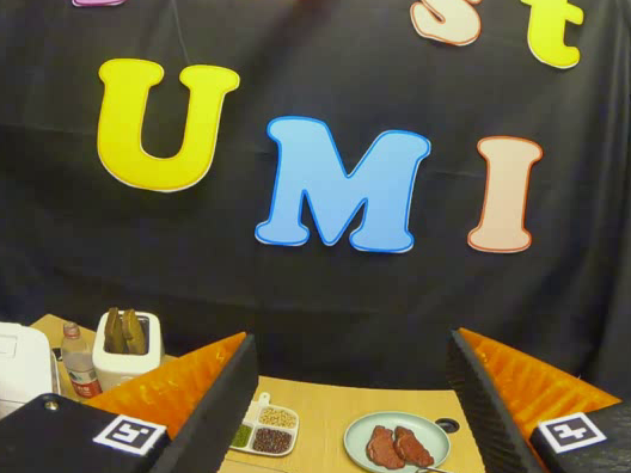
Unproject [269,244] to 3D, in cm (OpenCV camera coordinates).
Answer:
(-9.9, 2.1, 82.4)

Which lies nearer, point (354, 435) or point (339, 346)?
point (354, 435)

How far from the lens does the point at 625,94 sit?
2.336ft

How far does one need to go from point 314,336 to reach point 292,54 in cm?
72.0

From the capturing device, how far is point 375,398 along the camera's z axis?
78.9 centimetres

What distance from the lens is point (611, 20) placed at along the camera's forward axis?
2.271ft

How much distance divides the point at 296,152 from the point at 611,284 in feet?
2.804

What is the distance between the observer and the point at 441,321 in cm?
88.1

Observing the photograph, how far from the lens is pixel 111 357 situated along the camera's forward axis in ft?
1.855

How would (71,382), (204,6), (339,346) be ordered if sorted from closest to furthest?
(71,382) < (204,6) < (339,346)

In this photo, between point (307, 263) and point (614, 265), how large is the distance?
2.518ft

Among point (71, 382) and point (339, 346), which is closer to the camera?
point (71, 382)

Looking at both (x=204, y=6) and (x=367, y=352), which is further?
(x=367, y=352)

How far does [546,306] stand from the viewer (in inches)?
34.16

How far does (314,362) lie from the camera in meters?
0.902

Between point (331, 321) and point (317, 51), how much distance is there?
2.245 feet

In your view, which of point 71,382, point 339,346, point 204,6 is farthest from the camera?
point 339,346

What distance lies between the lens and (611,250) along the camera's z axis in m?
0.770

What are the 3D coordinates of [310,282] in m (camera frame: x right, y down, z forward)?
(-0.013, 0.117, 0.852)

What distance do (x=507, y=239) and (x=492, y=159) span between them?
22.2 centimetres

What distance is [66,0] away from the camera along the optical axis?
60.0 centimetres

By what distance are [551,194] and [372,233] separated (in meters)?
0.464

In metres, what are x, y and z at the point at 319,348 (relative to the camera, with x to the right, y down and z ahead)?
(0.005, 0.308, 0.893)
